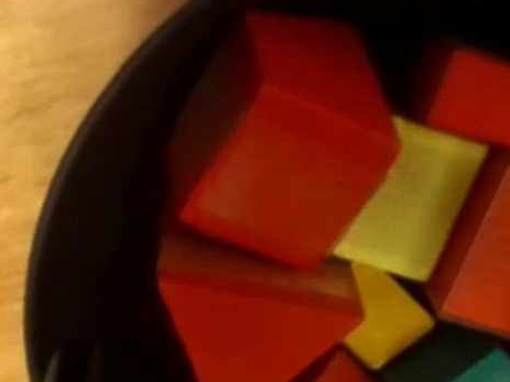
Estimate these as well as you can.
<question>Can the hand, opened 0.9 inches, get around the large red block near [285, 144]? True or false?</question>
<answer>False.</answer>
<question>Depth estimate for the large red block near [285, 144], please.</question>
<answer>6.0 inches.</answer>
